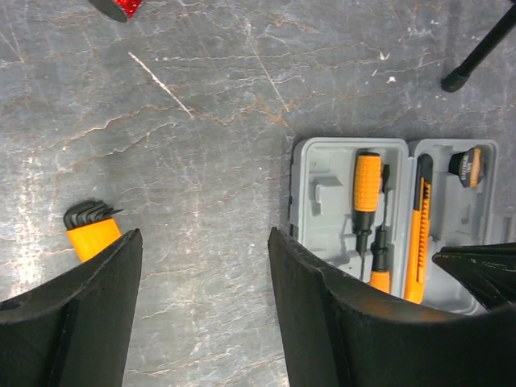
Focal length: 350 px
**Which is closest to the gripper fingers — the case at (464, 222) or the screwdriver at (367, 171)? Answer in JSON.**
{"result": "screwdriver"}

